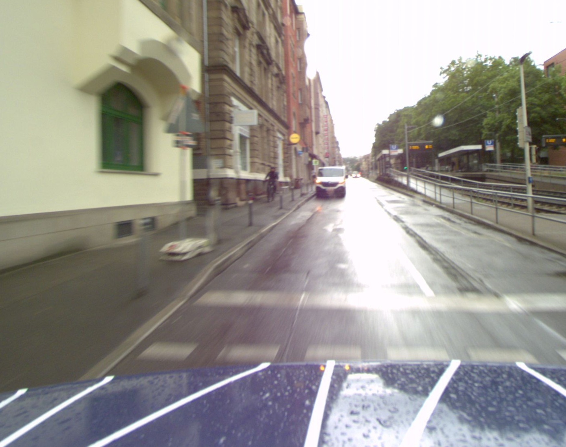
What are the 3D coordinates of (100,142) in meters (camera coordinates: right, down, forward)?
(-3.74, -1.72, 8.15)

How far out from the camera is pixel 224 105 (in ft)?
46.4

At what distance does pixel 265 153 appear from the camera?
21419 mm

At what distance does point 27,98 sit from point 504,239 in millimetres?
9919

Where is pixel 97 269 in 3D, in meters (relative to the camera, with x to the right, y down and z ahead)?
(-2.85, 0.68, 6.42)

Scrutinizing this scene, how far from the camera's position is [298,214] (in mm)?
14665

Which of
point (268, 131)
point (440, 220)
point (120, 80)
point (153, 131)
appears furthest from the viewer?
point (268, 131)

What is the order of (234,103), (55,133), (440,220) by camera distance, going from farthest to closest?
(234,103) → (440,220) → (55,133)

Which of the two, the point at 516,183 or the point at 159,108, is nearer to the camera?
the point at 159,108

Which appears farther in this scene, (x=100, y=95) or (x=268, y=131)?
(x=268, y=131)

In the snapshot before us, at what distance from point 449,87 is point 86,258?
58.6 metres

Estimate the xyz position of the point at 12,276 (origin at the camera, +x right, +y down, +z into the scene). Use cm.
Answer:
(-367, 68, 582)

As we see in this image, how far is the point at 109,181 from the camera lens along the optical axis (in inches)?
312

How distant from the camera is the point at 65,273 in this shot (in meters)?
6.26

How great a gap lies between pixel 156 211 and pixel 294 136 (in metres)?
20.1

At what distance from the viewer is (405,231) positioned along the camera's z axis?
1031 centimetres

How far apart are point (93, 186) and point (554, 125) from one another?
43.1 meters

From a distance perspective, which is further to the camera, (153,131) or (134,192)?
(153,131)

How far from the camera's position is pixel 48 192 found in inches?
255

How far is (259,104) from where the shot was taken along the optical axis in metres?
19.4

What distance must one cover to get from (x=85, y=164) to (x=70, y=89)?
1.32m

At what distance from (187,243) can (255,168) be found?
1055cm

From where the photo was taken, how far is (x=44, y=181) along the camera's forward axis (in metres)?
6.37
